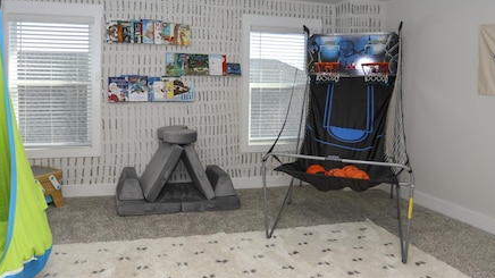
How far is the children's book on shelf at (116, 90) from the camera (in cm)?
427.7
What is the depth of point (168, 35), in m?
4.355
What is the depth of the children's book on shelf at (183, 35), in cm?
439.8
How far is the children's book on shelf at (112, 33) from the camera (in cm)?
421.1
